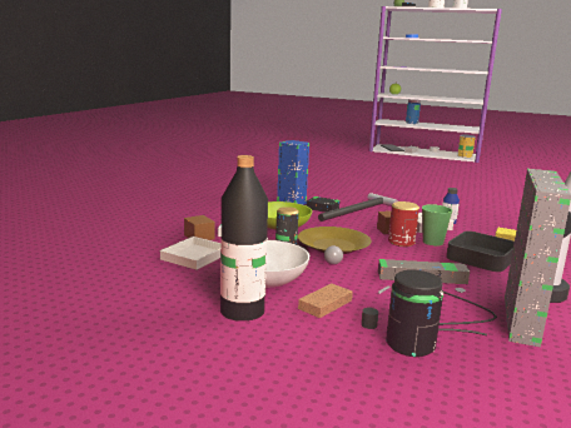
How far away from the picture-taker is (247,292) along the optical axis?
102.9 centimetres

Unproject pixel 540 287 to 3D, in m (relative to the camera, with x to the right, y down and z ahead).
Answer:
(0.454, 0.131, 0.965)

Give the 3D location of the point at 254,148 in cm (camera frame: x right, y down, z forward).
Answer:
(-15.8, -33.8, 281.8)

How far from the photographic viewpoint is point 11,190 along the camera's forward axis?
6.099 ft

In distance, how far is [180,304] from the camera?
1103mm

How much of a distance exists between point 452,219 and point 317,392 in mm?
1011

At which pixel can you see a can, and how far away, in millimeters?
[403,223], 1459 millimeters

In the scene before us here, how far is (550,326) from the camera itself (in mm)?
1076

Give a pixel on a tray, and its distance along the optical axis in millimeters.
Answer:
(192, 250), 1383 millimeters

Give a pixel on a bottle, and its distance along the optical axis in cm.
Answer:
(243,244), 100.0 cm

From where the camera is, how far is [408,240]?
1.48 metres

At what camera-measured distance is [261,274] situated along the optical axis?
103.7cm

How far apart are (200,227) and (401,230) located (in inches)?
21.11

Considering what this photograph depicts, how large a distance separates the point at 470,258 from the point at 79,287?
3.038ft

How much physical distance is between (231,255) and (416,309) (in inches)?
13.63

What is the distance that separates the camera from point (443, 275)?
1.25 meters

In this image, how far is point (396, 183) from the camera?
2199 mm

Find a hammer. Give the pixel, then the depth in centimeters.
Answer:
[357, 208], 177.2 centimeters
